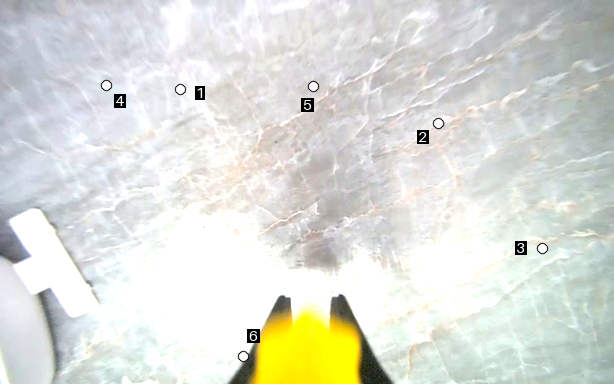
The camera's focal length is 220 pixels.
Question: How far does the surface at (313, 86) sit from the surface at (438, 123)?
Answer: 6.5 cm

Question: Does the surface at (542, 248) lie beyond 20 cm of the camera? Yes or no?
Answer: no

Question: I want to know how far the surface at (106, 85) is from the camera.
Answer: 10.2 cm

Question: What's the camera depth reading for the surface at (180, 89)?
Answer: 10.3 cm

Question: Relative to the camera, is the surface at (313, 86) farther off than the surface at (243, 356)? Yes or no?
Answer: no

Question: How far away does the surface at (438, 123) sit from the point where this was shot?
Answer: 10.8 cm

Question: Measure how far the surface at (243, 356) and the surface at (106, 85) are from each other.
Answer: 15.2 cm

